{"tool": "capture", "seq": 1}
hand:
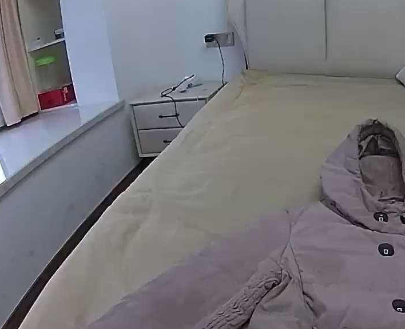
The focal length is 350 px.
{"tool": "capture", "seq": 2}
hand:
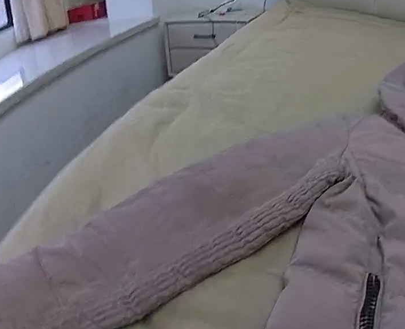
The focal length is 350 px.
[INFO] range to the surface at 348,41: 1.11 meters
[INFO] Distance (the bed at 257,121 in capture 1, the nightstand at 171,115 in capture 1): 0.93 meters
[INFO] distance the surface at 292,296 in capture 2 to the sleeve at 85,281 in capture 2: 0.19 meters
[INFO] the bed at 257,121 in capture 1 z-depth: 1.21 meters
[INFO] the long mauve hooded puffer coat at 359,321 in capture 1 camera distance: 0.36 meters
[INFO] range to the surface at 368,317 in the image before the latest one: 0.37 meters
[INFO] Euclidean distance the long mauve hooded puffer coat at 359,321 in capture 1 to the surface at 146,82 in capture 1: 2.23 meters
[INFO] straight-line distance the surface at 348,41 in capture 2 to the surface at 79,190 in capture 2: 1.04 meters
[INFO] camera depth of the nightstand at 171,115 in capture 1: 2.06 meters
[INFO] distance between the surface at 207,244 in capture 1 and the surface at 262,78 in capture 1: 1.46 meters
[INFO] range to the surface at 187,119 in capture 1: 2.03 meters
